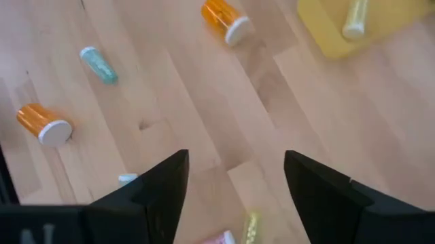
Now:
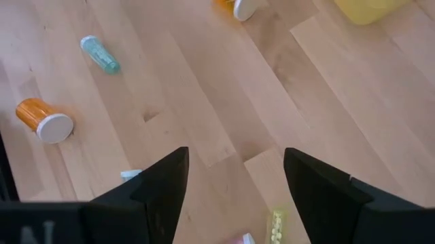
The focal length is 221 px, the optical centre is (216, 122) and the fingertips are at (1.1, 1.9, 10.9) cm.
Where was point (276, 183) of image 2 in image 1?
[254, 190]
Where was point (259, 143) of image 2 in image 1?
[240, 155]
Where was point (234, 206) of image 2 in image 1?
[217, 208]
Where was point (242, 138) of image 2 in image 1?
[227, 150]
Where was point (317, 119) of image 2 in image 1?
[290, 136]
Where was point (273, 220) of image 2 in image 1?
[249, 220]
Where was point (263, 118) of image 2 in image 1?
[245, 134]
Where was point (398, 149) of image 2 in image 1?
[352, 163]
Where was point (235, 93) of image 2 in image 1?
[223, 109]
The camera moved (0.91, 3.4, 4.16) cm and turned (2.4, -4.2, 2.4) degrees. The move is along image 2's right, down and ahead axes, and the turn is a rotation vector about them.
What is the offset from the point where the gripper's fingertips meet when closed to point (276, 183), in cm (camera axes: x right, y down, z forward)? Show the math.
Same point in image 1: (254, 190)
Lens distortion: small
With the camera's turn undone = (254, 190) rotated by (-2.4, 4.2, -2.4) degrees = (275, 199)
Parallax in y = 199 - 183 = 16 px
Pixels from centre = 199 - 122 = 77 px
Depth = (focal length · move down - pixels from centre · move ahead) / parallax = (221 · 3.4 - 77 · 4.16) / 16 = (751.4 - 320.32) / 16 = 431.08 / 16 = 26.9 cm
Right of the camera = (x - centre x) · depth / focal length = (276 - 216) · 26.9 / 221 = 7.3 cm
Down from the camera = (y - centre y) · depth / focal length = (183 - 122) · 26.9 / 221 = 7.4 cm
From the fingertips = (right, down, depth) - fingertips = (7.3, 7.4, 26.9) - (1.1, 1.9, 10.9) = (6.2, 5.5, 16.0) cm
Is that point where the fingertips would close? no
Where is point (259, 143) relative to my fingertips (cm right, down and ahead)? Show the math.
Same point in image 1: (240, 155)
Lens distortion: small
With the camera's turn undone = (240, 155) rotated by (-2.4, 4.2, -2.4) degrees = (258, 164)
Parallax in y = 164 - 143 = 21 px
Pixels from centre = 164 - 122 = 42 px
Depth = (focal length · move down - pixels from centre · move ahead) / parallax = (221 · 3.4 - 42 · 4.16) / 21 = (751.4 - 174.72) / 21 = 576.68 / 21 = 27.5 cm
Right of the camera = (x - centre x) · depth / focal length = (259 - 216) · 27.5 / 221 = 5.4 cm
Down from the camera = (y - centre y) · depth / focal length = (143 - 122) · 27.5 / 221 = 2.6 cm
From the fingertips = (right, down, depth) - fingertips = (5.4, 2.6, 27.5) - (1.1, 1.9, 10.9) = (4.3, 0.7, 16.6) cm
Is that point where the fingertips would close? no
